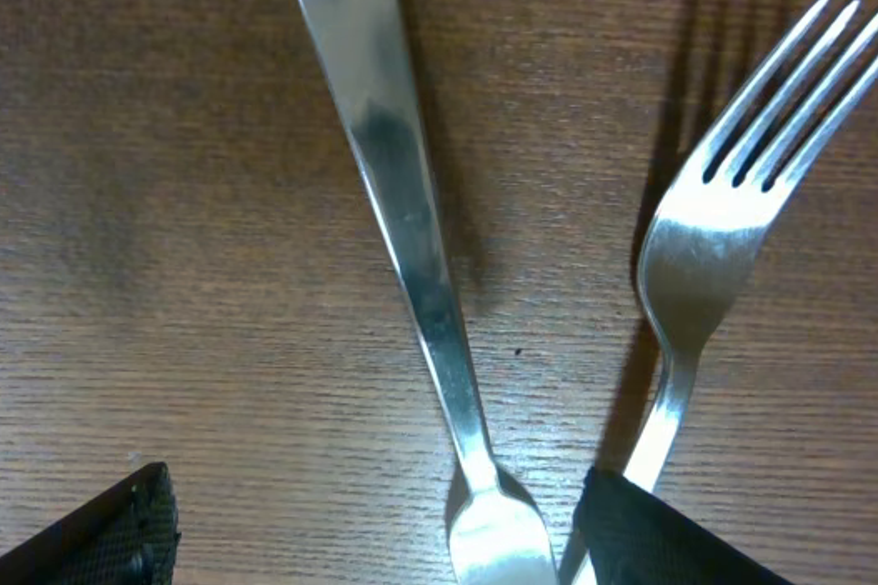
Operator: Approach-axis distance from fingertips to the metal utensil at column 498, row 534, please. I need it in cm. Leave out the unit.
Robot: 2.9
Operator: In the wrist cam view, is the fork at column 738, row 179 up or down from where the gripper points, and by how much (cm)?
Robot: up: 4.8
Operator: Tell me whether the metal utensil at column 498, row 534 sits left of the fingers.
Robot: No
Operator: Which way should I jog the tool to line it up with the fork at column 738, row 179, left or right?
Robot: right
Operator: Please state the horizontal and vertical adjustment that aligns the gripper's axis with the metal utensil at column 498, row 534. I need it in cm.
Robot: right: 3.1; down: 4.2
